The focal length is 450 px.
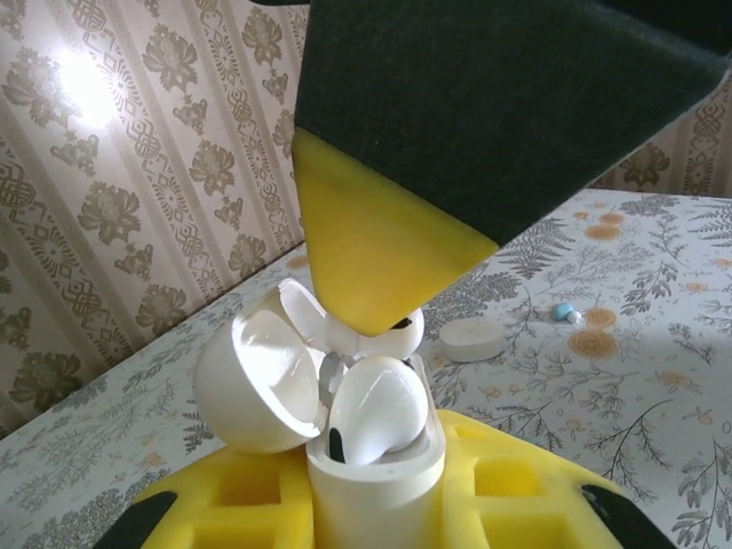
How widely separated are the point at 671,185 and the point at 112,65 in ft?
2.471

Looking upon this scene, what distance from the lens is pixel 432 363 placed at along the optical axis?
423 millimetres

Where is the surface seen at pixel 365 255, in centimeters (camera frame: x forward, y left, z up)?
(7.2, 0.1, 0.3)

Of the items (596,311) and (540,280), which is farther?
(540,280)

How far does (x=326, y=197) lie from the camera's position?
6.8 centimetres

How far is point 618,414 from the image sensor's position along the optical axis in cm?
33.5

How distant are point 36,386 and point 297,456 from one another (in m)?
0.549

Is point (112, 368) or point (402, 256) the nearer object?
point (402, 256)

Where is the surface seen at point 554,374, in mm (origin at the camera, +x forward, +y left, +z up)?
(382, -158, -85)

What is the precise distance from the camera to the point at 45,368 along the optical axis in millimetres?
483

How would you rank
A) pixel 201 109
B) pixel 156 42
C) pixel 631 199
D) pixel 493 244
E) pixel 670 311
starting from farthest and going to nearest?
pixel 631 199
pixel 201 109
pixel 156 42
pixel 670 311
pixel 493 244

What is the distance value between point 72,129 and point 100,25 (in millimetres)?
113

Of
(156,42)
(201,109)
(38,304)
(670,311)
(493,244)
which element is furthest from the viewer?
(201,109)

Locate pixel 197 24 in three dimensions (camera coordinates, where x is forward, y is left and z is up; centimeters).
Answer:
(53.9, 21.1, 30.6)

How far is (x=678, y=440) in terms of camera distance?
30.8cm

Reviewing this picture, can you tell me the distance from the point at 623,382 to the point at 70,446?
50.3cm

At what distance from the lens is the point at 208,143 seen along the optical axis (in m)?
0.579

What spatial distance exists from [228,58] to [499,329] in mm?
481

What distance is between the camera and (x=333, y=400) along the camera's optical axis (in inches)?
2.75

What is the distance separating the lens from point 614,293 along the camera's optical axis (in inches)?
17.98

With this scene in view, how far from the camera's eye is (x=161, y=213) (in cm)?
55.0

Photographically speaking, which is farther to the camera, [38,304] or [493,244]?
[38,304]

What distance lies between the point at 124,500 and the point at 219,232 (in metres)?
0.353
